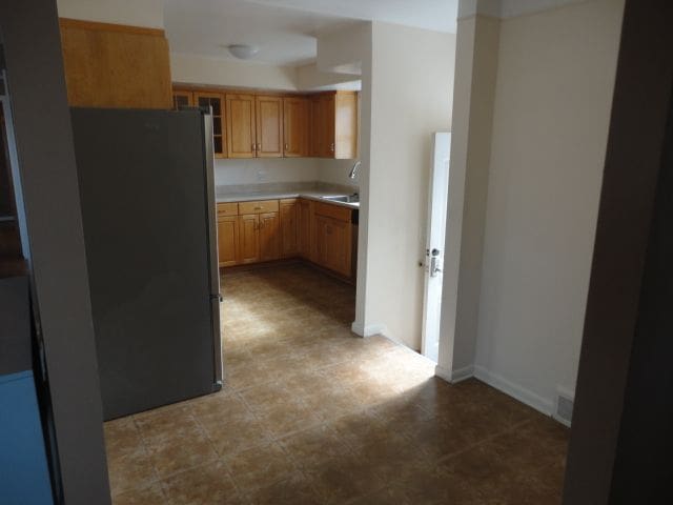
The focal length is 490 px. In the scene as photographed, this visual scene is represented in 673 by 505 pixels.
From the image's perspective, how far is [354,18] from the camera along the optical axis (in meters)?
3.41

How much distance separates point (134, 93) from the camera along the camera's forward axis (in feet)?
9.33

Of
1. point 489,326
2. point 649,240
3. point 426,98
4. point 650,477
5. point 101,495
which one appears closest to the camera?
point 649,240

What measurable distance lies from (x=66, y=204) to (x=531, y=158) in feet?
7.92

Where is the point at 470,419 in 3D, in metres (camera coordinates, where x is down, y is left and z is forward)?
(0.97, -0.78, 2.85)

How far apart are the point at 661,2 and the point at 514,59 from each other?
2.10 m

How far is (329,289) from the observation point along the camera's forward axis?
530cm

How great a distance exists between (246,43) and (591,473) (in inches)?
171

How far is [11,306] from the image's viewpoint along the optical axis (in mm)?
2178

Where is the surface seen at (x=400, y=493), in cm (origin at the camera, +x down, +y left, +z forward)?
(110, -29, 224)

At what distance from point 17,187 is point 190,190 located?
3.47 feet

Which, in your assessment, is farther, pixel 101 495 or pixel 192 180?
pixel 192 180

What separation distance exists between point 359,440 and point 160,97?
228 cm

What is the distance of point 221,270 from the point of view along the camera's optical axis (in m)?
5.82

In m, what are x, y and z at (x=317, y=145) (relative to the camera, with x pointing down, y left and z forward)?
(-1.34, 0.24, 6.14)

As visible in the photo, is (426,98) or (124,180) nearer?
(124,180)

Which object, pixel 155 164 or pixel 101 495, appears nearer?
pixel 101 495

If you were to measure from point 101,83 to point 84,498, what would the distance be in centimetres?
217

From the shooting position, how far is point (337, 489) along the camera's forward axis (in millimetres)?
2264

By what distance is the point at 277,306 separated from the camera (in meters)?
4.75

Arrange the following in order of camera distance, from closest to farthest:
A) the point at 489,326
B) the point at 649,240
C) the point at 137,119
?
1. the point at 649,240
2. the point at 137,119
3. the point at 489,326

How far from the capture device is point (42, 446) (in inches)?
59.7

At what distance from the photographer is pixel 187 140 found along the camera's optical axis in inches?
107
